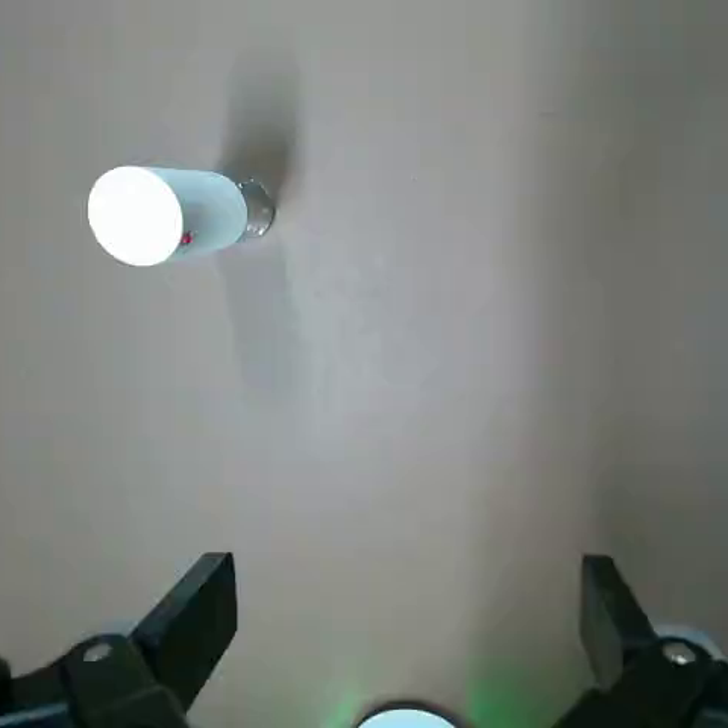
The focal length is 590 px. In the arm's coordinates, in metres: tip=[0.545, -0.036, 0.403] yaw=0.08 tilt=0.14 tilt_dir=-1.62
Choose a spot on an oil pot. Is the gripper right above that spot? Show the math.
Oil pot: pixel (169, 216)
Where the gripper would land: (450, 312)
Gap right in the picture ~ -0.166 m
Gap up in the picture ~ 0.090 m
Picture right, in the arm's axes = (cos(yaw), sin(yaw)) = (cos(0.08), sin(0.08)) = (0.997, 0.080)
Picture up, in the arm's axes = (-sin(yaw), cos(yaw)) = (-0.080, 0.997)
Move = gap right * picture right + gap up * picture up = -0.166 * (0.997, 0.080) + 0.090 * (-0.080, 0.997) = (-0.173, 0.076) m
Goal = tip + move = (0.545, -0.036) + (-0.173, 0.076) = (0.372, 0.040) m
Distance to move = sqrt((-0.173)**2 + 0.076**2) = 0.189 m
Lined up (within 0.02 m)? 0.189 >= 0.02, so no
